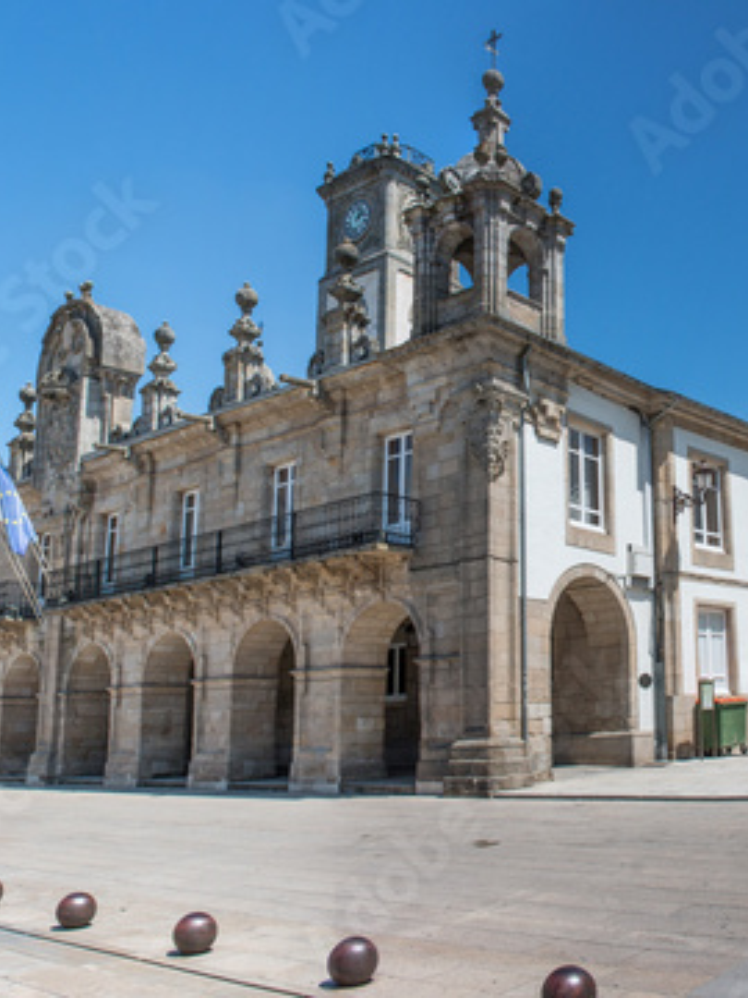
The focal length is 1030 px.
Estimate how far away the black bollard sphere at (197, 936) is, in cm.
643.8
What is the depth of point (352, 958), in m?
5.629
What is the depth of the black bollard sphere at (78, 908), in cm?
732.4
